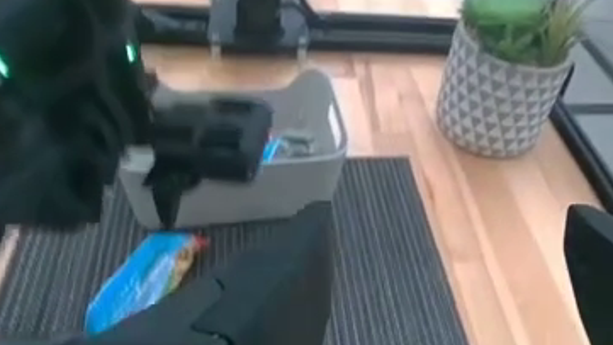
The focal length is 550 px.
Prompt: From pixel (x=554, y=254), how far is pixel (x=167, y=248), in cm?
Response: about 35.5 cm

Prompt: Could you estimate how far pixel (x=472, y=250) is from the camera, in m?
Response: about 0.515 m

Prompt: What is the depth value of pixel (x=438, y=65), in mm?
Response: about 746 mm

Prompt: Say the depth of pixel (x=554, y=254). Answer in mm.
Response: about 514 mm

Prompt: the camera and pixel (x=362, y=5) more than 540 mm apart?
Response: yes

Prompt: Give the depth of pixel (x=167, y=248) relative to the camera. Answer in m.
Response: about 0.469 m

